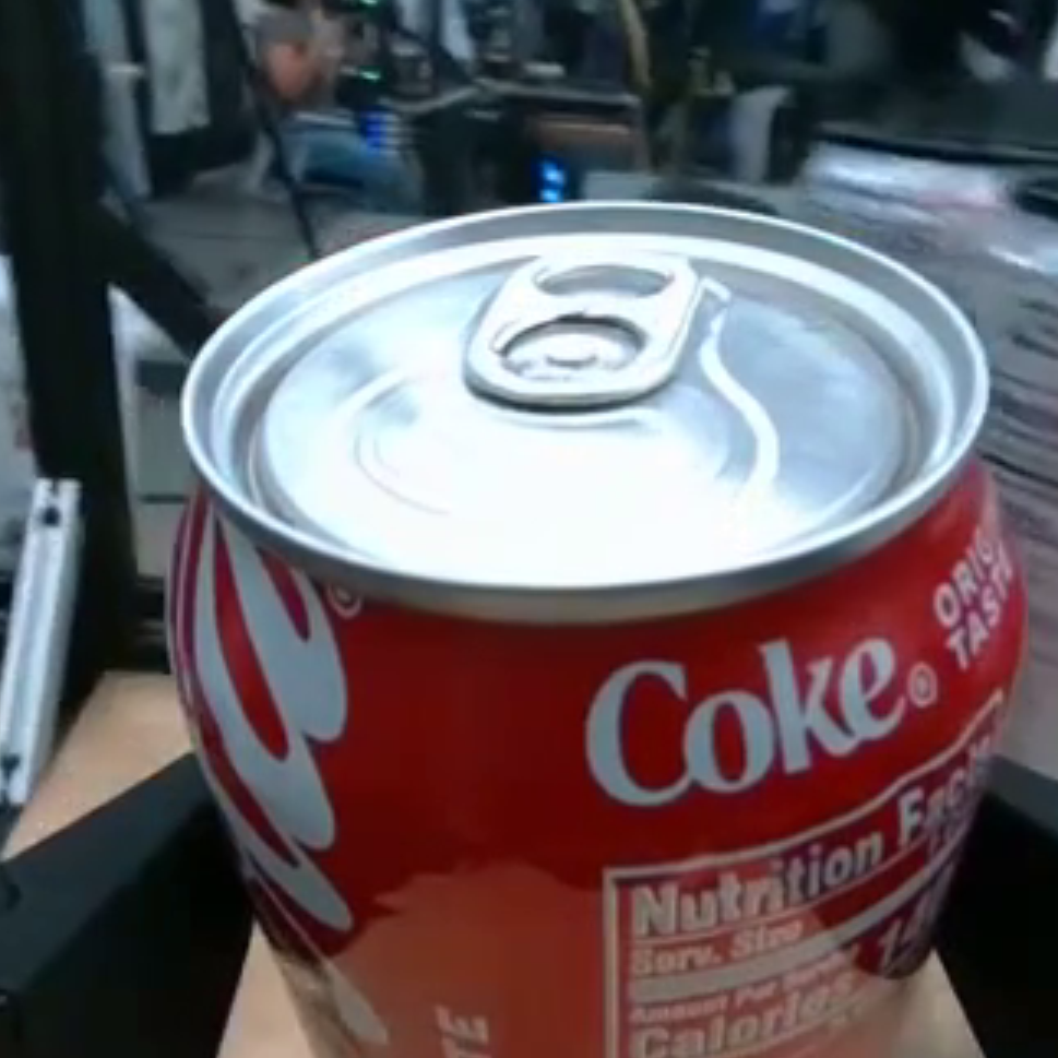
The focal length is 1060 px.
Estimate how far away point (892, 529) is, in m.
0.066
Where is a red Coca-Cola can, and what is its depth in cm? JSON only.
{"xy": [594, 584], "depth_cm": 6.1}
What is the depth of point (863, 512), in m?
0.068
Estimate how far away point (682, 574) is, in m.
0.061
